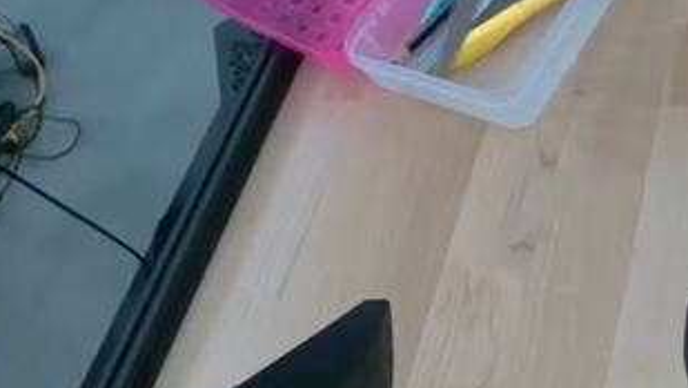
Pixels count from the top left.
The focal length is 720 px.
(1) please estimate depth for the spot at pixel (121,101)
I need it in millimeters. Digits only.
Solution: 2346
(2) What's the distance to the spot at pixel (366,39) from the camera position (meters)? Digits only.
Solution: 0.430
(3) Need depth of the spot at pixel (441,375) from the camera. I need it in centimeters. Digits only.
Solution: 33.0
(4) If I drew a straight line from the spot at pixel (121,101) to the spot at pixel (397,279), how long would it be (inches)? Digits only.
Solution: 83.2
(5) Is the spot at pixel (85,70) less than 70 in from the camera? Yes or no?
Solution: no
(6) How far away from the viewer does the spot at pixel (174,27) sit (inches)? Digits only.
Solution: 94.8
